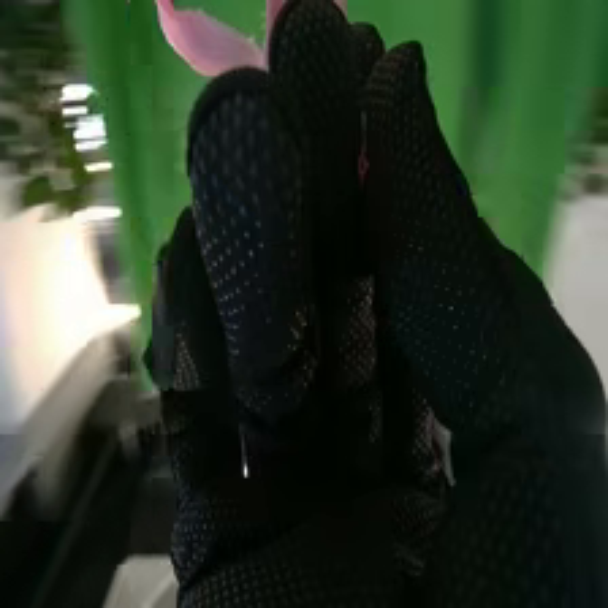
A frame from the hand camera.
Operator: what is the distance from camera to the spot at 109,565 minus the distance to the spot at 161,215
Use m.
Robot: 1.19 m
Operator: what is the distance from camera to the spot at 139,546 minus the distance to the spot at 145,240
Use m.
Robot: 1.28 m
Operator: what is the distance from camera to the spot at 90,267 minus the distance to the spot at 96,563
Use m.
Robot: 0.88 m
